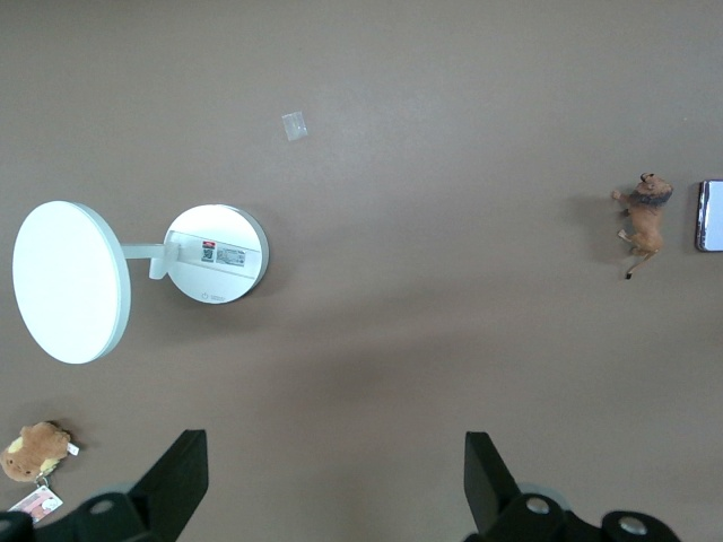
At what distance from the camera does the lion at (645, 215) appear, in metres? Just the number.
0.496
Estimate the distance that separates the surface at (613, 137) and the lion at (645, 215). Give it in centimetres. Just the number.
10.4
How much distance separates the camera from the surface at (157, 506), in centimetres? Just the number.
11.5
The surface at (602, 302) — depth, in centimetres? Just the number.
55.6
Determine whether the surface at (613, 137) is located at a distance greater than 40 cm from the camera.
yes
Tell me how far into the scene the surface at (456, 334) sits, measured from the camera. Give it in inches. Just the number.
22.1
